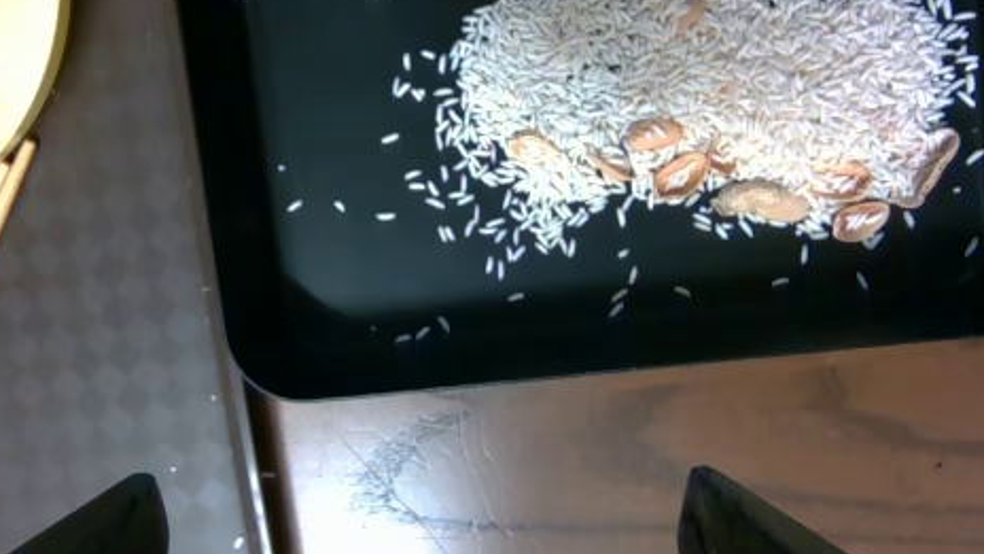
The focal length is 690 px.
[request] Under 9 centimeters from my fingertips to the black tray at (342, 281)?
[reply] No
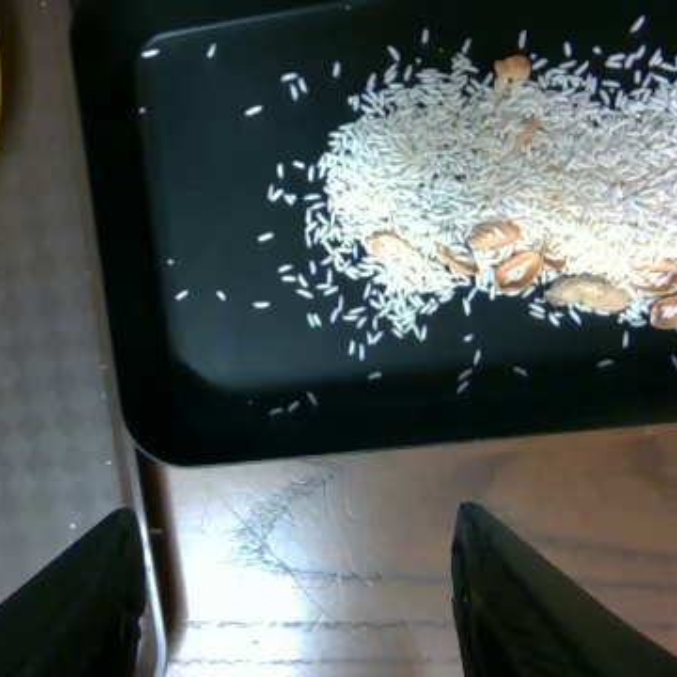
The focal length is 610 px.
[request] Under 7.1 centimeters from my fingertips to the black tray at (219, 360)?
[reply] No
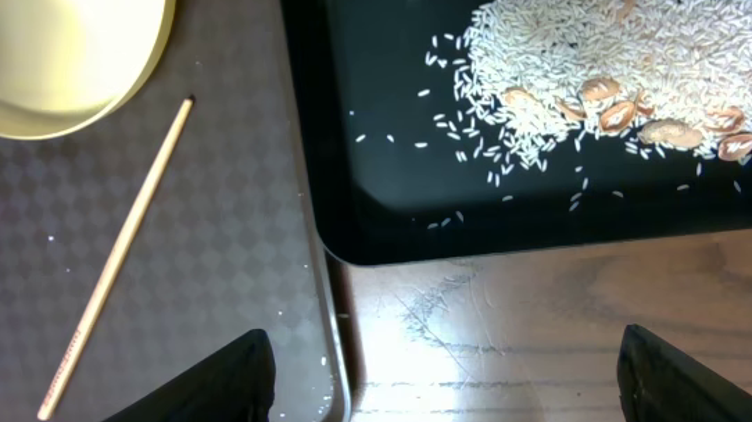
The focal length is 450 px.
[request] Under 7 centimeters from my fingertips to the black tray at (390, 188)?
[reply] No
